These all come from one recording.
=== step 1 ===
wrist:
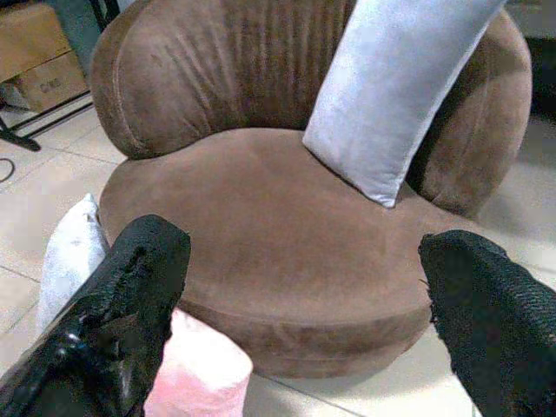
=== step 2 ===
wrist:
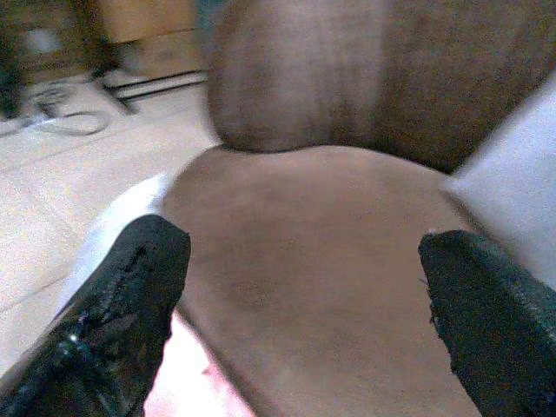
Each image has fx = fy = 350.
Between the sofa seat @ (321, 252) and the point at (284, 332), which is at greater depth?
sofa seat @ (321, 252)

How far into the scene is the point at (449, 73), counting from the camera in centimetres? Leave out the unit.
61.4

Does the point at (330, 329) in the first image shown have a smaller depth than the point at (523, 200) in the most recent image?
No

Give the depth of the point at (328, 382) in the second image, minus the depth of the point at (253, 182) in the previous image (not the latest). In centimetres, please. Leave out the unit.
-36.7

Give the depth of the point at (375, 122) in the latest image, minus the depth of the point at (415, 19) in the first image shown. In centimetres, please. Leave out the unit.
17.3

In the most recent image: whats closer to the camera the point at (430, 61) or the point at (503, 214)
point at (503, 214)

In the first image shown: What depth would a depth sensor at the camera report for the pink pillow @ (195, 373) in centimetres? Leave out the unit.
50.8

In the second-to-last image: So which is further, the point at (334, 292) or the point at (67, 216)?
point at (67, 216)

